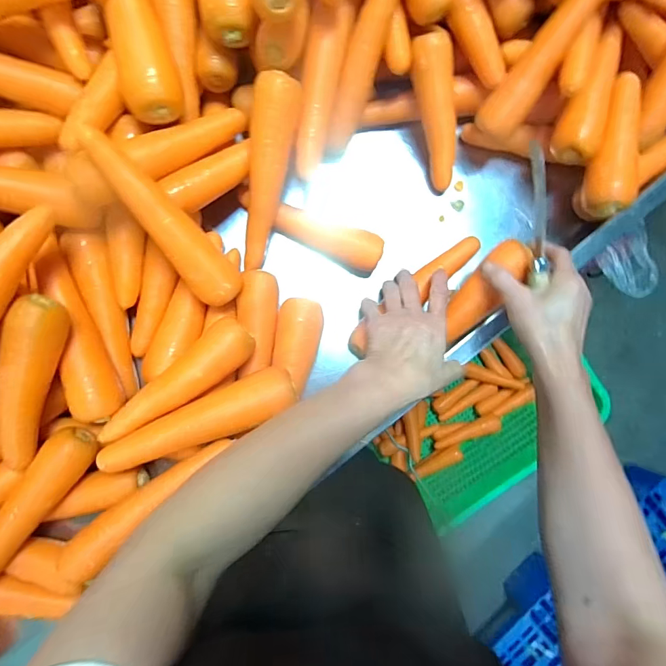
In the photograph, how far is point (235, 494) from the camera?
29.3cm

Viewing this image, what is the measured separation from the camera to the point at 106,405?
41.2 cm

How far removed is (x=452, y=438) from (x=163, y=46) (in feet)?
3.814

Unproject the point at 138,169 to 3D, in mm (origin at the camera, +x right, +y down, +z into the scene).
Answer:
(-166, -139, 355)

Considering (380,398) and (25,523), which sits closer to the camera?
(380,398)

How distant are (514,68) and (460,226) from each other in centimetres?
16.6

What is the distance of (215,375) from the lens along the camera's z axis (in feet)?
1.334

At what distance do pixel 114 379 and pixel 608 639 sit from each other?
0.473 metres

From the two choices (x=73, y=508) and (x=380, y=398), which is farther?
(x=73, y=508)

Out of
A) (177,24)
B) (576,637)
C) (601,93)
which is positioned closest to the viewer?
(576,637)

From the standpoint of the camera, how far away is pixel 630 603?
291 mm

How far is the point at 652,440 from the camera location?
1344 mm

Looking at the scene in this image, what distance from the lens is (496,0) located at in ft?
1.386

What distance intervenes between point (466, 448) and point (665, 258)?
0.901 meters

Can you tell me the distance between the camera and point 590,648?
29.4 cm

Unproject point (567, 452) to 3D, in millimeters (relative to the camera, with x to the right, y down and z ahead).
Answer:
(197, 101, 347)

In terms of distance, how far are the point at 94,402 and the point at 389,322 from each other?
29.7 centimetres

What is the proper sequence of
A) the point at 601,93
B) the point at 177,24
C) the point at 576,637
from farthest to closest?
the point at 601,93 → the point at 177,24 → the point at 576,637

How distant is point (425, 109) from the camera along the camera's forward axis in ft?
1.488

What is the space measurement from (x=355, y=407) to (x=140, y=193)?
260 mm

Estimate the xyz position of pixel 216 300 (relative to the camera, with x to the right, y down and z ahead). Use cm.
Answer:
(-11.7, -3.3, 41.6)

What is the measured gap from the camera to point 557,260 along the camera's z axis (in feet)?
1.338
